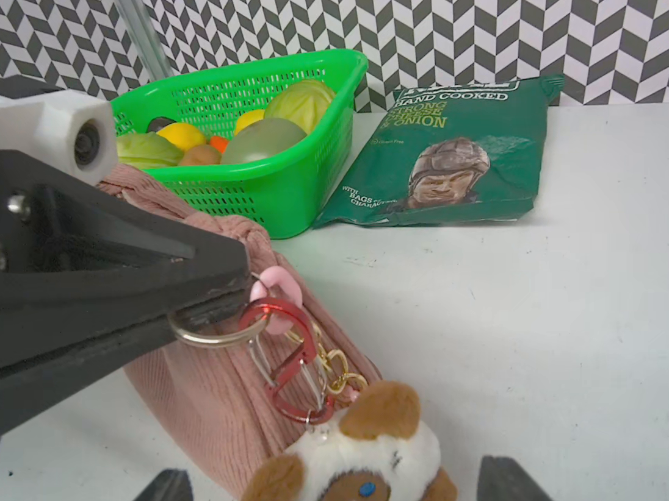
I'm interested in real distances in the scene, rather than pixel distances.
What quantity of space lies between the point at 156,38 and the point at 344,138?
0.45 m

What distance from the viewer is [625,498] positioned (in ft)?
0.65

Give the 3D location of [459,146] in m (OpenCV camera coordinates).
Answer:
(0.112, -0.089, 0.383)

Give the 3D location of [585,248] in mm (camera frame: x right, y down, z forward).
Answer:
(178, -2, 310)

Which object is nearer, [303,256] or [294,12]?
[303,256]

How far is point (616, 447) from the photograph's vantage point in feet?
0.71

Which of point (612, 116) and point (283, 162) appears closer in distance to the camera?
point (283, 162)

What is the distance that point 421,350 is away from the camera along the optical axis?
27.3 cm

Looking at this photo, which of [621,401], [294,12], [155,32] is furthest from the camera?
[155,32]

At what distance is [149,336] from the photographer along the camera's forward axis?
0.373 ft

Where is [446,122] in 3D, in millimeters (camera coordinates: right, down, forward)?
(108, -117, 410)

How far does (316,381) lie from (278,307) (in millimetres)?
33

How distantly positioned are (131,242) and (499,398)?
0.21 metres

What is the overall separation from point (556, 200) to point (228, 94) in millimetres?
409

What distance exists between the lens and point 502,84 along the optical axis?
16.87 inches

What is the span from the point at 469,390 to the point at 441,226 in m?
0.15

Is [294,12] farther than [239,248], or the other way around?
[294,12]

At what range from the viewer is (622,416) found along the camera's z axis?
224mm

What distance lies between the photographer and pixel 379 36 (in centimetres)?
52.0

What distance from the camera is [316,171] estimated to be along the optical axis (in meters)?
0.37

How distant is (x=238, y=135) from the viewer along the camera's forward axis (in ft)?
1.21

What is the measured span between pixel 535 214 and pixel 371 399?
0.880ft

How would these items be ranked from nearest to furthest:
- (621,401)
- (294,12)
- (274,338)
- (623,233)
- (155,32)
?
(274,338) < (621,401) < (623,233) < (294,12) < (155,32)
